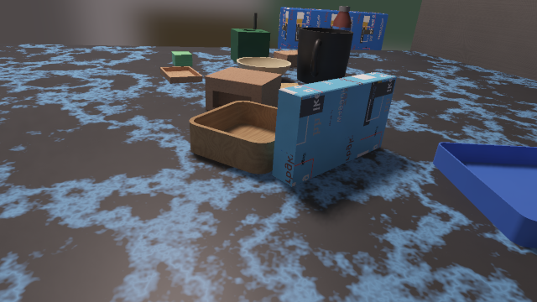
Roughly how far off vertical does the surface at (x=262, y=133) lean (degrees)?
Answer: 90
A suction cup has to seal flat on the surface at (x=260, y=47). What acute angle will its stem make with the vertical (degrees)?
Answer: 90
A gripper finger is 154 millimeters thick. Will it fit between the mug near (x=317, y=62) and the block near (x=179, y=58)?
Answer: yep
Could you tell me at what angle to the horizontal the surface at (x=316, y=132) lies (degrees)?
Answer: 90
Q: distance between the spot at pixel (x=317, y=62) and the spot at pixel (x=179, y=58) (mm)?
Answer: 284
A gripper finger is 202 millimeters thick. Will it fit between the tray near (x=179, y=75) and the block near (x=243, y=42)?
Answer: nope
